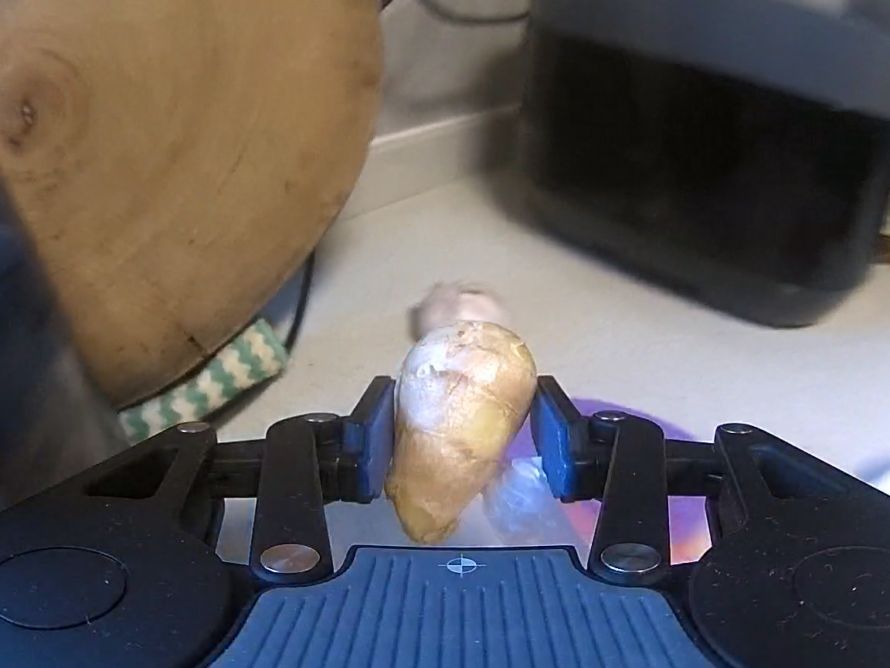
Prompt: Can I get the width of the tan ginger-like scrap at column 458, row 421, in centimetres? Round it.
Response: 3 cm.

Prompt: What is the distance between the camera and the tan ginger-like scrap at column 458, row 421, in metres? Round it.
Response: 0.12 m.

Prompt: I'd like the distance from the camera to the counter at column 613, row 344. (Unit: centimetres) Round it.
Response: 34 cm.

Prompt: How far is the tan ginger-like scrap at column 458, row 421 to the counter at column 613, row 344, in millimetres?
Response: 243 mm.

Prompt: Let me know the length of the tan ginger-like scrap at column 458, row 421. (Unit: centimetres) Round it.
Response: 5 cm.

